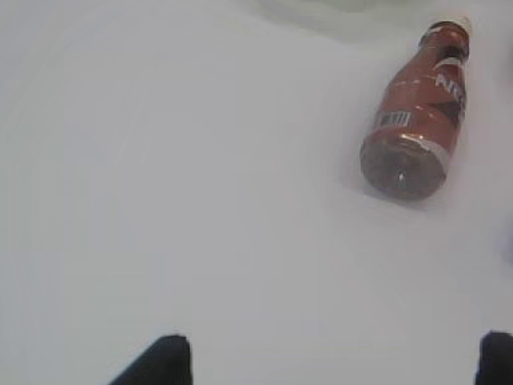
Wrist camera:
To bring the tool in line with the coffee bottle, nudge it right.
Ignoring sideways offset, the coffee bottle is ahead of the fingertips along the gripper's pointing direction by 30.2 cm.
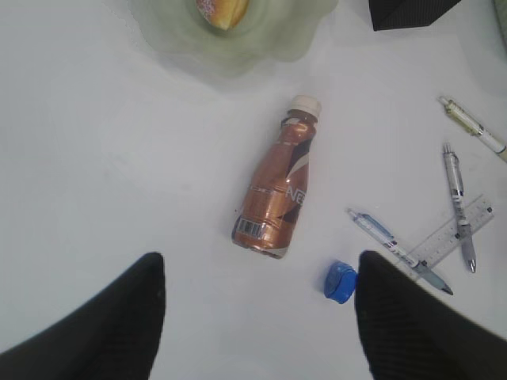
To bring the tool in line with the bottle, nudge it right.
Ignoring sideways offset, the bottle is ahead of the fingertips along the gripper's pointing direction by 23.5 cm.
